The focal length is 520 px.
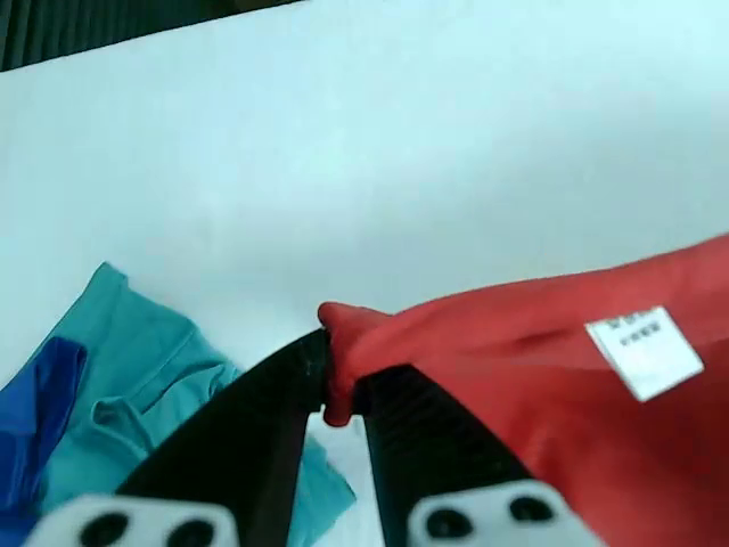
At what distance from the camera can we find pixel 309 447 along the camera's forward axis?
0.936 ft

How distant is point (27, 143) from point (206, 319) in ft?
0.618

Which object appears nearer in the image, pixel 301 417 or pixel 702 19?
pixel 301 417

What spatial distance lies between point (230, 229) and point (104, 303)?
0.090 metres

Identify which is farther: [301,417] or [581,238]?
[581,238]

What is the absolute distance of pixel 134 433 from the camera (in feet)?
0.969

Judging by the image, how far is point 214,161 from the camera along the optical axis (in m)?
0.333

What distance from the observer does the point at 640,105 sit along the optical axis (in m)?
0.287

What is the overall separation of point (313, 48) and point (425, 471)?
305 millimetres

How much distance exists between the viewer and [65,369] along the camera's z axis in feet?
1.029

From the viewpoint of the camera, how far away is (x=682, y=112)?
28.2 centimetres

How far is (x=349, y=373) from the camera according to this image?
12.2 cm

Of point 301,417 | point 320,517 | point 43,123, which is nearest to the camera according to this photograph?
point 301,417

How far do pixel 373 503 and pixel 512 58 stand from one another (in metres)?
0.263

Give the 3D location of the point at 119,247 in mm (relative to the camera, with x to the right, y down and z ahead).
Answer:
(-150, -12, 334)

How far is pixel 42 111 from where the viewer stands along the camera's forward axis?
1.200 ft

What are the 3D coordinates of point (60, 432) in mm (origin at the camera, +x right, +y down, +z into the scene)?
(-171, 97, 305)

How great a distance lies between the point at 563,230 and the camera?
0.931 ft

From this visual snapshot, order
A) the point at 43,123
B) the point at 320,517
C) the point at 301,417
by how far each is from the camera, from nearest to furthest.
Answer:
the point at 301,417, the point at 320,517, the point at 43,123

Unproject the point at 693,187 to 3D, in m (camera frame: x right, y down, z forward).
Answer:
(0.179, -0.042, 0.274)

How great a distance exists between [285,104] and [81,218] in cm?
15.4

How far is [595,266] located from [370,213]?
0.126 m

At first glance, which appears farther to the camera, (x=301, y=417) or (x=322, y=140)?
(x=322, y=140)
